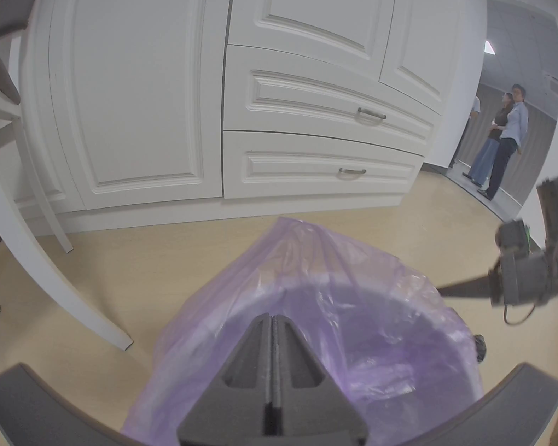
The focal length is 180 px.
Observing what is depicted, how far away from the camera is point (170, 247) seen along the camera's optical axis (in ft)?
1.41

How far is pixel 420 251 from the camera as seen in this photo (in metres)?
0.56

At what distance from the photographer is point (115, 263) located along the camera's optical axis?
13.84 inches

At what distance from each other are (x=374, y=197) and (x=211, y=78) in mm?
682

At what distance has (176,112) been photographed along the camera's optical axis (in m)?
0.31

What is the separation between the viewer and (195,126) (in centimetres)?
34.7

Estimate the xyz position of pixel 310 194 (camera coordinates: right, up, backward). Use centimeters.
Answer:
(10.2, 9.2, -58.2)

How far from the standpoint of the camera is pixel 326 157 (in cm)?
50.3

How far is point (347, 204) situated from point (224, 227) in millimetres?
450

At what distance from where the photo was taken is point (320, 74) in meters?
0.35

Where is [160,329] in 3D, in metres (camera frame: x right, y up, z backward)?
(-0.217, -0.198, -0.268)

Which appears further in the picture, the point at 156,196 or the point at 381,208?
the point at 381,208

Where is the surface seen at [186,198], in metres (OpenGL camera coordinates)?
(-0.245, 0.065, -0.449)

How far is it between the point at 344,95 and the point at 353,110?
5.4 cm

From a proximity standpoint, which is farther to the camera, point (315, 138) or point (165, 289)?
point (315, 138)

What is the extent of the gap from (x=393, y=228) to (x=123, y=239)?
2.976 feet

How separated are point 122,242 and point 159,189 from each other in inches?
7.48

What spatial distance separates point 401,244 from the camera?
573 millimetres

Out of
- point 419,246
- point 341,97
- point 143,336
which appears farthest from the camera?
point 419,246

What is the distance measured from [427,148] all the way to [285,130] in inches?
24.81

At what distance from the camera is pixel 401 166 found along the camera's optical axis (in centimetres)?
62.1

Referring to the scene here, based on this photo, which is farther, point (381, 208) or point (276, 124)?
point (381, 208)

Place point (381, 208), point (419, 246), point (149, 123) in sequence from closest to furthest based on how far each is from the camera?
1. point (149, 123)
2. point (419, 246)
3. point (381, 208)
